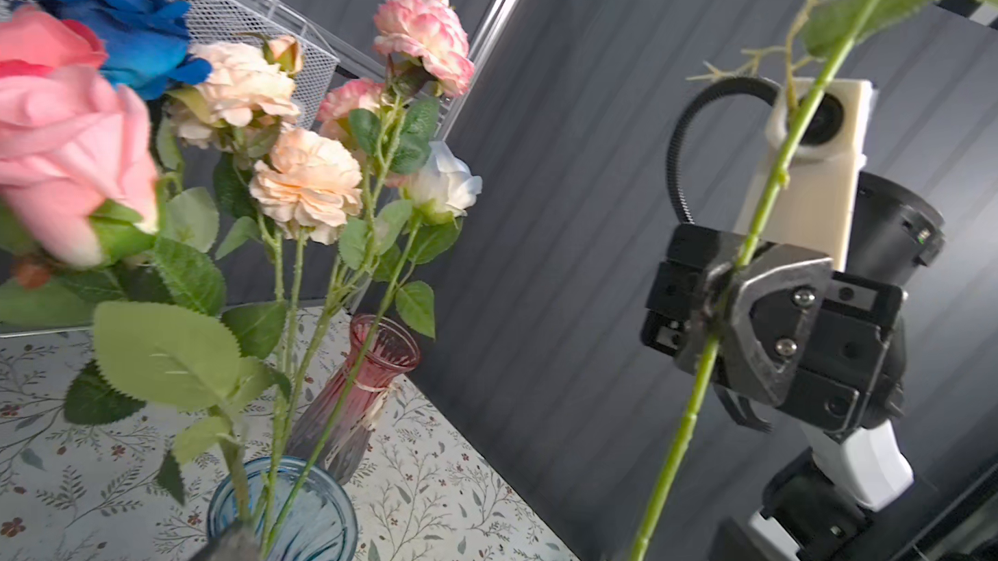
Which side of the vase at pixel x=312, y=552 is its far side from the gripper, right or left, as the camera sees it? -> Left.
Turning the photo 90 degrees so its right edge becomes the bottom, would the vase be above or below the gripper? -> Above.
